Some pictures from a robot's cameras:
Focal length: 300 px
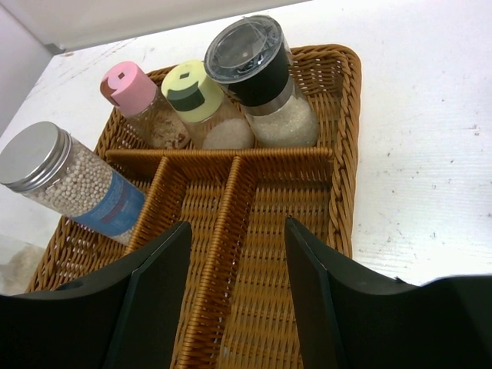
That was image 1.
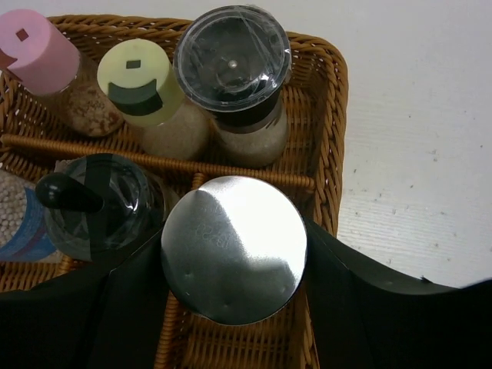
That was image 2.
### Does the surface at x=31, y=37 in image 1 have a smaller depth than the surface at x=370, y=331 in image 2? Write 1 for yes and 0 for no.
0

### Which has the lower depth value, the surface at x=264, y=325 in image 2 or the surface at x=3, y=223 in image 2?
the surface at x=3, y=223 in image 2

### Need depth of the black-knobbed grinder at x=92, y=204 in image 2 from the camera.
15.3 centimeters

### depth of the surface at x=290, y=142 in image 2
28.3 centimeters

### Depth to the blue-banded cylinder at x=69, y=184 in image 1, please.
23.2 centimeters

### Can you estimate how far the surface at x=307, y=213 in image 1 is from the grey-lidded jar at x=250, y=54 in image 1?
14.9 centimeters

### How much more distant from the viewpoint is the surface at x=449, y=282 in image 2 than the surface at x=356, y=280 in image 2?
17.9 centimeters

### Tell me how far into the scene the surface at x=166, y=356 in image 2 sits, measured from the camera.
19.8 centimeters

